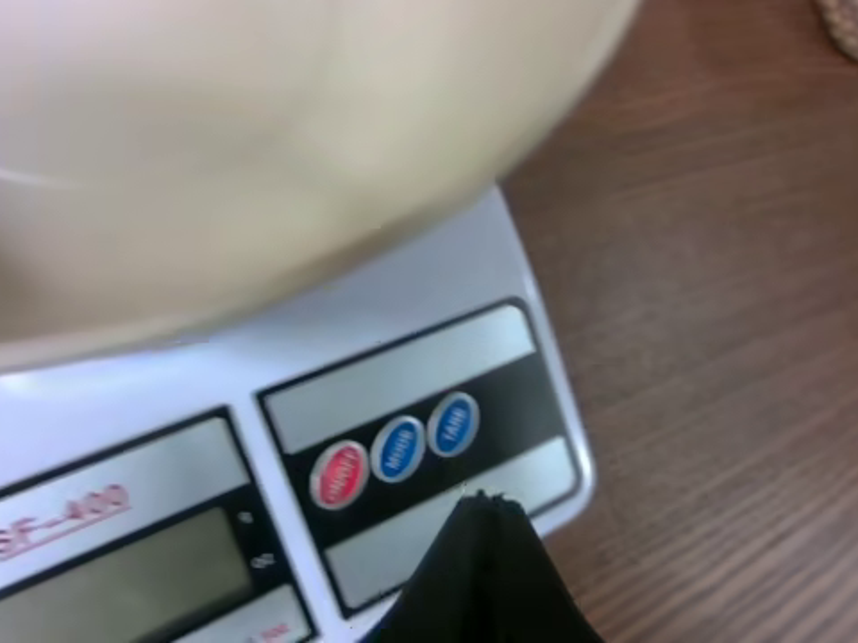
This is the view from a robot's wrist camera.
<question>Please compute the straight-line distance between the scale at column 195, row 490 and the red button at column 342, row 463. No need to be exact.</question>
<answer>~3 centimetres</answer>
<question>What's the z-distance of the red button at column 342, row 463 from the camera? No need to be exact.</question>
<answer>I'd estimate 13 centimetres.</answer>
